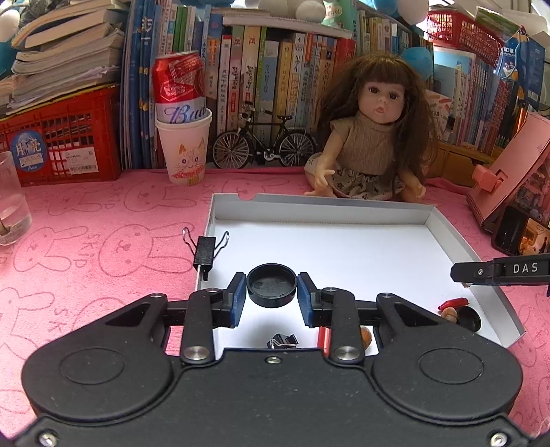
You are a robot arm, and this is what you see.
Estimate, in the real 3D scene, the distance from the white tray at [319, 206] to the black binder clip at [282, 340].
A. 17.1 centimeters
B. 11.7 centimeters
A. 17.1 centimeters
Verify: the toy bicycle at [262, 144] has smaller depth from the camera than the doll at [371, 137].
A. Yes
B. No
B. No
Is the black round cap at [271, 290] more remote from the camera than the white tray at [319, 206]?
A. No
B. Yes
A. No
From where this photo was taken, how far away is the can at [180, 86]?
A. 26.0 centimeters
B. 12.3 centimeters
A. 26.0 centimeters
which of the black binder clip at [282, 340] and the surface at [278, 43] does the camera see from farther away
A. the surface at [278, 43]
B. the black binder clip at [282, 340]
A. the surface at [278, 43]
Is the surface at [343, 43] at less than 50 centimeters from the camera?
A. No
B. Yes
B. Yes
